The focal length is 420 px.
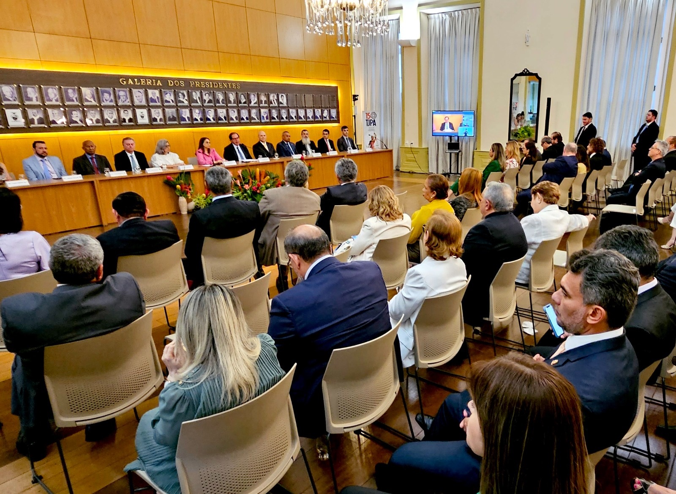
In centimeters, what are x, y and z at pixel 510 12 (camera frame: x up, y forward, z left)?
(566, 1017, -418)

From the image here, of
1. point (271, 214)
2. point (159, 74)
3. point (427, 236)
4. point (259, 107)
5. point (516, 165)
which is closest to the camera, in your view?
point (427, 236)

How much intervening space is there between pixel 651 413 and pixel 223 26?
10798 millimetres

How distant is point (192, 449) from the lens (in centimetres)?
134

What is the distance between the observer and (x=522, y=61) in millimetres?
10250

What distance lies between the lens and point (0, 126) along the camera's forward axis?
743cm

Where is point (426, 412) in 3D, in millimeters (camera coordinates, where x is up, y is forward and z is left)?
(-1028, 2609, -550)

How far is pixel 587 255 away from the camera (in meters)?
1.63

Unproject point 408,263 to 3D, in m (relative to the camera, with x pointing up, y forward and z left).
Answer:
(-0.18, 4.64, -0.78)

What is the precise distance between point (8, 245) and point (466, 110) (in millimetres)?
11471

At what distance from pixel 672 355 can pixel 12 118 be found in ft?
31.9

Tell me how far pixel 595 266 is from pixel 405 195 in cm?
782

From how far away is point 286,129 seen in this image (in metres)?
11.6

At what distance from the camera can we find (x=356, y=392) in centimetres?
190

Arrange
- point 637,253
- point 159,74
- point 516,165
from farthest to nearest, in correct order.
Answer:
point 159,74
point 516,165
point 637,253

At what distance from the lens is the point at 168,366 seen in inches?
58.9

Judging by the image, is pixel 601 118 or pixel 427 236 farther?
pixel 601 118

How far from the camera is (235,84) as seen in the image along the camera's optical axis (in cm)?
1036

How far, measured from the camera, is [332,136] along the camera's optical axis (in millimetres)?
12781

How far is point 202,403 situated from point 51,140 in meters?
8.69

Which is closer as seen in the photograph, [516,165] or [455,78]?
[516,165]

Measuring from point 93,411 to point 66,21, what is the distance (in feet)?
28.4

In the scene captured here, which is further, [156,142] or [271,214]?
[156,142]
